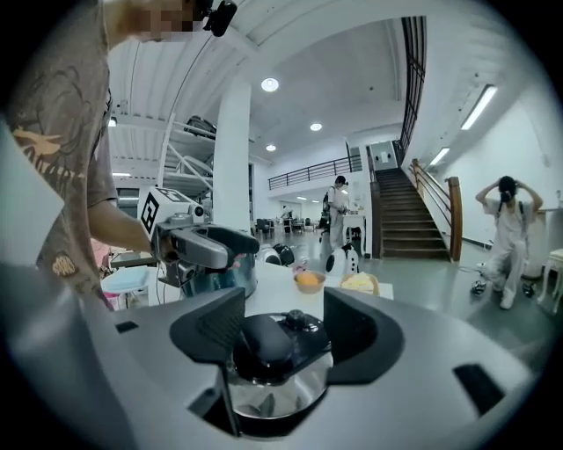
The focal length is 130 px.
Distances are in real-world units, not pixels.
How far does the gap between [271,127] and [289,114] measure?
3.745 ft

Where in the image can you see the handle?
(265, 344)

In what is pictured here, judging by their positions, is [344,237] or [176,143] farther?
[344,237]

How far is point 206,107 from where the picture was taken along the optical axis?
4.995ft

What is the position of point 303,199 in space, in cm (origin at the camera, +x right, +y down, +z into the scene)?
(131.5, -132.6, 764.0)

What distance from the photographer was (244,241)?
20.9cm

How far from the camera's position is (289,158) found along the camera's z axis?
7334 millimetres

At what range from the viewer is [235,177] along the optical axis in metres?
1.072

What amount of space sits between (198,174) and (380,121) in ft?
24.260

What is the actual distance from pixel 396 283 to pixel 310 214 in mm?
6506

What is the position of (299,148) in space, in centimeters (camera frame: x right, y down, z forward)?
(103.5, -423.0, 700.7)

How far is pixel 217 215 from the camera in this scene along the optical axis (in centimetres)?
105.3

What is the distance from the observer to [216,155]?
3.501ft

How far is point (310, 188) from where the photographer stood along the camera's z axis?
6680 millimetres

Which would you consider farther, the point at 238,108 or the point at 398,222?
the point at 398,222

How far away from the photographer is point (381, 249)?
188.9cm

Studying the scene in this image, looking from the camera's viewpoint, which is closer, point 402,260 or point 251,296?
point 251,296

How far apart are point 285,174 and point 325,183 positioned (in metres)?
2.387
